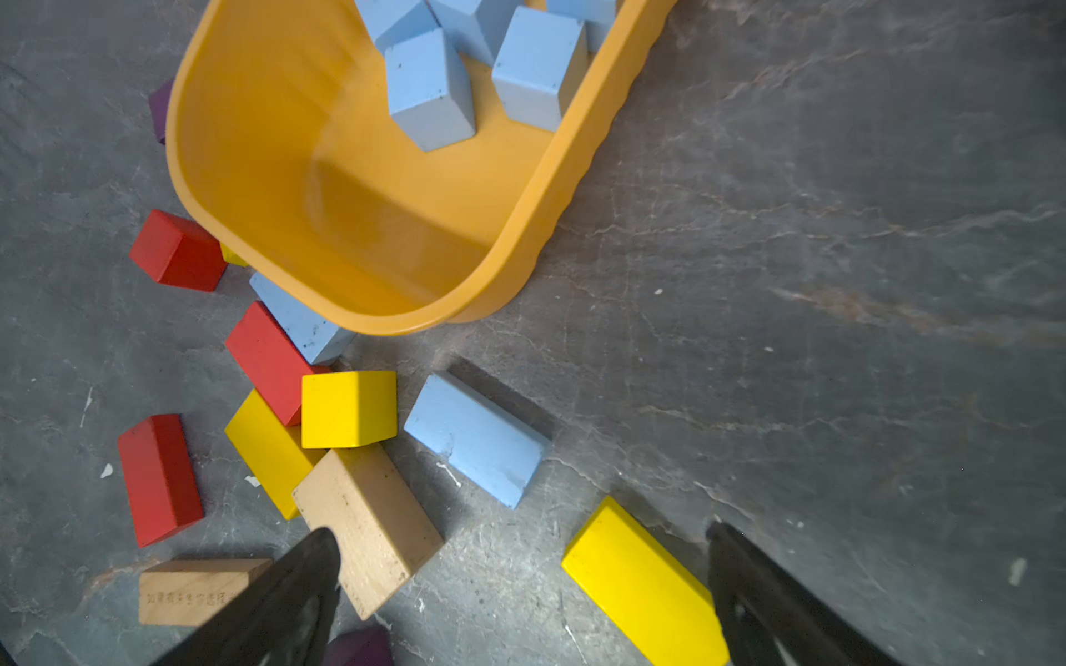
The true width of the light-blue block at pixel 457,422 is 3.1 cm.
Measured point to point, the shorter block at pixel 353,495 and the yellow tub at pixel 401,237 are 11.5 cm apart.
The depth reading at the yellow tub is 19.1 cm.
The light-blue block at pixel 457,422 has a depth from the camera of 16.2 cm.
